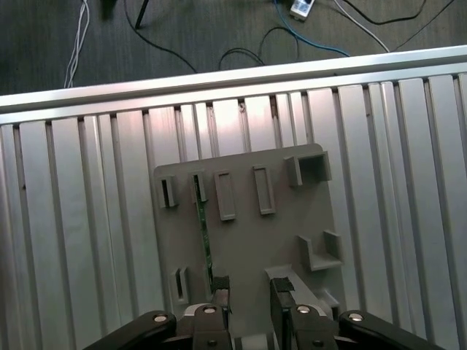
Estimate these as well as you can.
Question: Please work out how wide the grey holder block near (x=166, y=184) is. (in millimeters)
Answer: 21 millimeters.

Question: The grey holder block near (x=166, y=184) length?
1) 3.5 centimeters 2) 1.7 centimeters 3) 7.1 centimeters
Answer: 1

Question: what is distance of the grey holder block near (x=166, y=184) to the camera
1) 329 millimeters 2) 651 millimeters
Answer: 1

